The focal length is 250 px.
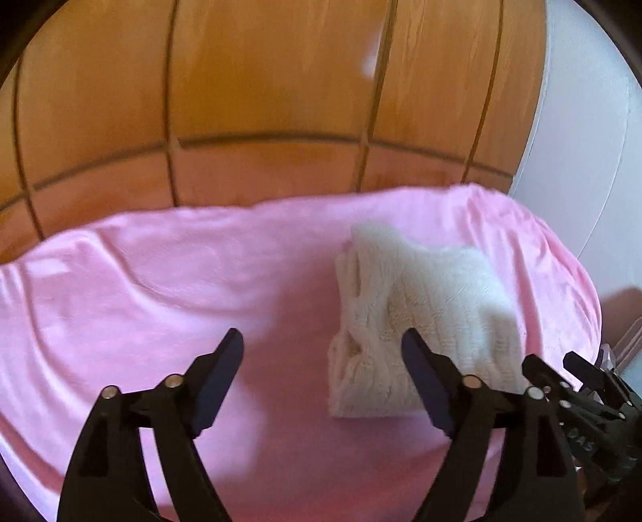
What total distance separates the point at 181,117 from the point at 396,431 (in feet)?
1.696

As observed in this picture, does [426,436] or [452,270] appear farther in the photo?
[452,270]

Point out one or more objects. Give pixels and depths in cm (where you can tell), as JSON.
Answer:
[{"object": "pink cloth", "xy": [161, 289], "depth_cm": 26.2}, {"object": "wooden panelled wall", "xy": [261, 80], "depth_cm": 32.0}, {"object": "white wall", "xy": [594, 121]}, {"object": "white knitted garment", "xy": [421, 317], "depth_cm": 20.4}]

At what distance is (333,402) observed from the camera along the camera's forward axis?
17.5cm

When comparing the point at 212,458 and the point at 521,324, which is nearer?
the point at 212,458

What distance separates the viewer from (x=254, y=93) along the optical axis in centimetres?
33.2

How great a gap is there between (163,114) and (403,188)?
51.8cm

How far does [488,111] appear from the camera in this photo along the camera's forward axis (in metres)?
0.490

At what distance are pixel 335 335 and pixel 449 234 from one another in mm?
364

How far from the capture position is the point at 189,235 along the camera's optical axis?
0.355 m

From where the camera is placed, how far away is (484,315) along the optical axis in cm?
21.3

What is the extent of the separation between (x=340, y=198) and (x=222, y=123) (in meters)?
0.275

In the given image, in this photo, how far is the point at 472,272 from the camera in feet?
0.862

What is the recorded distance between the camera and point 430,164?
569 millimetres

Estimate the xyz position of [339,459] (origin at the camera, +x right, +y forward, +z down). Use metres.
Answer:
(0.015, 0.157, 0.155)

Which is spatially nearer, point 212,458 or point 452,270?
point 212,458

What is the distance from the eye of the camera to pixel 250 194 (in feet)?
1.512

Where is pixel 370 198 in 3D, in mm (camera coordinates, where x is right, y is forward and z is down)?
(104, 490, -144)
